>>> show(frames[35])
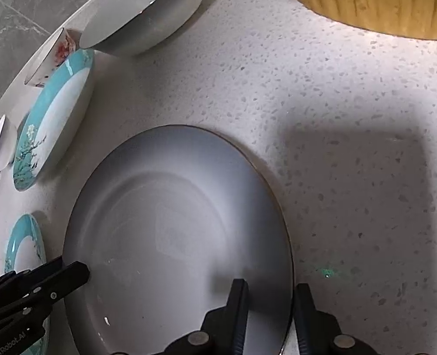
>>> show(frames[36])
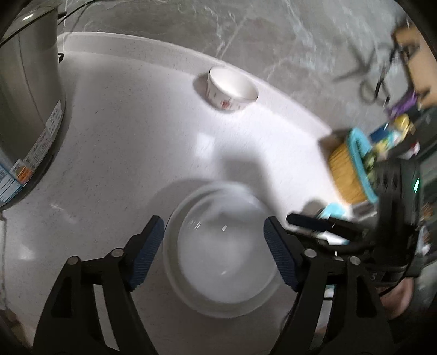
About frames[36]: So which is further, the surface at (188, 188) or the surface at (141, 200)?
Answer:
The surface at (188, 188), it's more distant.
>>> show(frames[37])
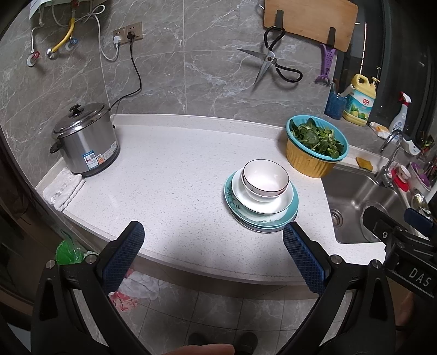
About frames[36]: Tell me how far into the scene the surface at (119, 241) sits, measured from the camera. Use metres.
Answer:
0.181 meters from the camera.
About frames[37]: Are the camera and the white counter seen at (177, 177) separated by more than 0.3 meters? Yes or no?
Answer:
yes
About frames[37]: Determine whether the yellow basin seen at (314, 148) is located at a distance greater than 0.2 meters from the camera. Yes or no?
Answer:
yes
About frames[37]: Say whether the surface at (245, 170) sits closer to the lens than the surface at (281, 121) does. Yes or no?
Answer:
yes
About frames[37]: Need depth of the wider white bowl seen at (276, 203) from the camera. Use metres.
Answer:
Depth: 0.410 meters.
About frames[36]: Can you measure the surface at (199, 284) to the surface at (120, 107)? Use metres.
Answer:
Roughly 0.317 meters in a straight line.
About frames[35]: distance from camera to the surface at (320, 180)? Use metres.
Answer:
I'd estimate 0.134 meters.
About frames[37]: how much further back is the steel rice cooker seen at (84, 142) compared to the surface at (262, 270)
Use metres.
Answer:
Roughly 0.113 meters farther from the camera.
